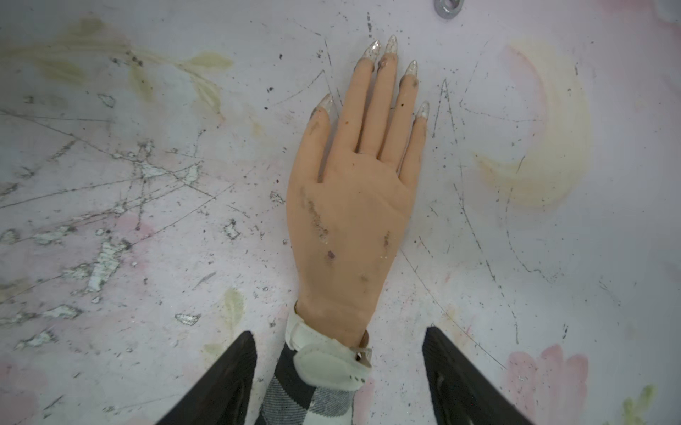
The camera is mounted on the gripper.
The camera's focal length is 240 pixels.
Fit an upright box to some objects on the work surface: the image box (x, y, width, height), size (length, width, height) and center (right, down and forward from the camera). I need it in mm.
- mannequin hand: [287, 36, 141, 311]; [183, 82, 45]; [10, -23, 167] mm

